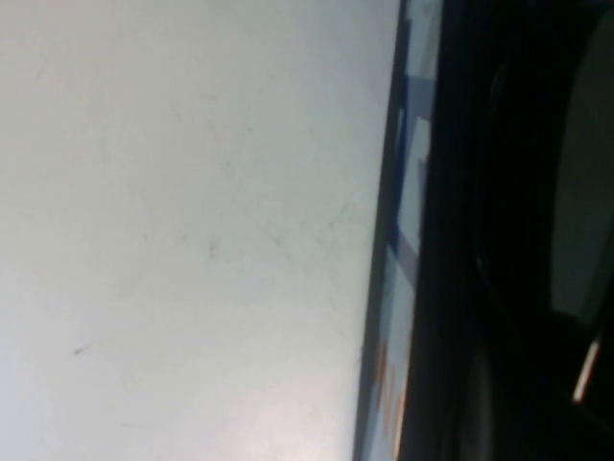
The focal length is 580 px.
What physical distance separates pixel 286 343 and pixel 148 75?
0.232 feet

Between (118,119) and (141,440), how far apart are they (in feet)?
0.271

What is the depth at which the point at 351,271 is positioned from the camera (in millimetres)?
139

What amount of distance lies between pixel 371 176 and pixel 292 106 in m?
0.024

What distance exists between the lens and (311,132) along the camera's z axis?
0.425 ft

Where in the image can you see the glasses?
(504,221)

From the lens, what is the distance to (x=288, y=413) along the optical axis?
0.151 m

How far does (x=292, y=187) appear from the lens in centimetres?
13.4

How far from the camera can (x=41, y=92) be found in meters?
0.128

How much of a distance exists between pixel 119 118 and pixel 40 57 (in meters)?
0.020

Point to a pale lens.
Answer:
(586,182)

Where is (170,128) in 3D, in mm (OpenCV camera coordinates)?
(-30, -26, 130)

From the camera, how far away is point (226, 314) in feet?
0.471

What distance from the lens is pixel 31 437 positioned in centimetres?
15.3

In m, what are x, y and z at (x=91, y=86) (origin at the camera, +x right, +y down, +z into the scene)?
(-0.046, -0.034, 0.127)

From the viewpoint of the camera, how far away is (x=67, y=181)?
5.24 inches
